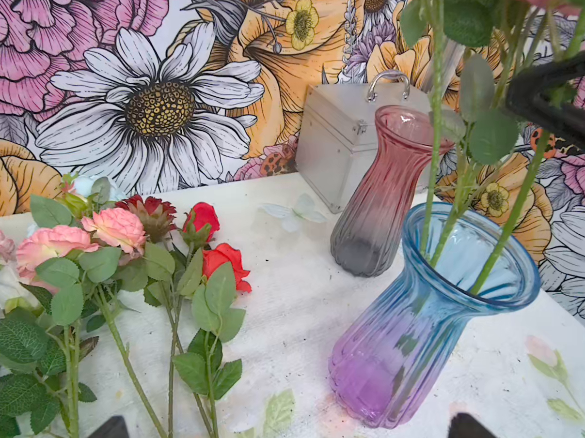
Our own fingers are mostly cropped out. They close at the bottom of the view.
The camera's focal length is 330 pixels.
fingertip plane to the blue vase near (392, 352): 16.0 centimeters
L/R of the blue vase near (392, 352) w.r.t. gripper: right
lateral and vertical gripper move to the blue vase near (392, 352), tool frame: right 8.8 centimeters; down 11.9 centimeters
